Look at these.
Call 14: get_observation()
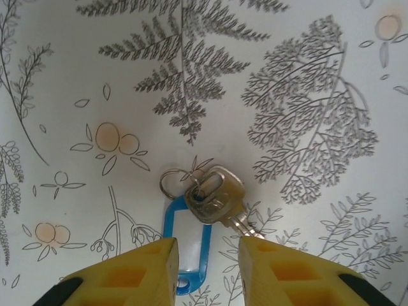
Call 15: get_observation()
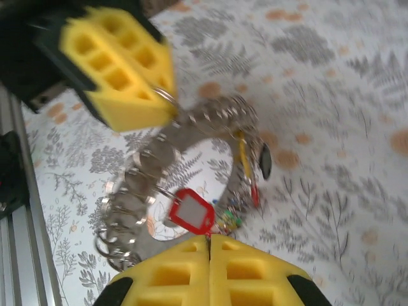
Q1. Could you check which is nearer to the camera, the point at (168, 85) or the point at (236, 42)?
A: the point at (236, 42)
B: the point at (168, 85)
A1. B

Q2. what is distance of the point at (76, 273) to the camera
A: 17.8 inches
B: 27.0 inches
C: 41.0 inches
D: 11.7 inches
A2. D

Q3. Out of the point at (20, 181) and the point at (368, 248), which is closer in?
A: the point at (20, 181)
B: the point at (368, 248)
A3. B

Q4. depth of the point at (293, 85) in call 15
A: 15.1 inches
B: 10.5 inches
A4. A

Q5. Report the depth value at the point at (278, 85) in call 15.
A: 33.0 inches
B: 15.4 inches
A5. B

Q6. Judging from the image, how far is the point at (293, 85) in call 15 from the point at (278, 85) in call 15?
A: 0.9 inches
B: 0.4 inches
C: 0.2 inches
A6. A

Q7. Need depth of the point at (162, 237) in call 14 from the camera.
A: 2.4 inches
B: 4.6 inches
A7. B

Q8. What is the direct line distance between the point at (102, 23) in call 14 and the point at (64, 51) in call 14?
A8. 0.8 inches

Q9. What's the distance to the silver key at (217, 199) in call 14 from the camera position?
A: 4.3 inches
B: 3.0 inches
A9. A

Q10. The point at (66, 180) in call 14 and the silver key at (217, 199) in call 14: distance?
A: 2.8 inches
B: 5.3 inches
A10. A

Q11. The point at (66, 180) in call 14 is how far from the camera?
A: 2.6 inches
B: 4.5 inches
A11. B

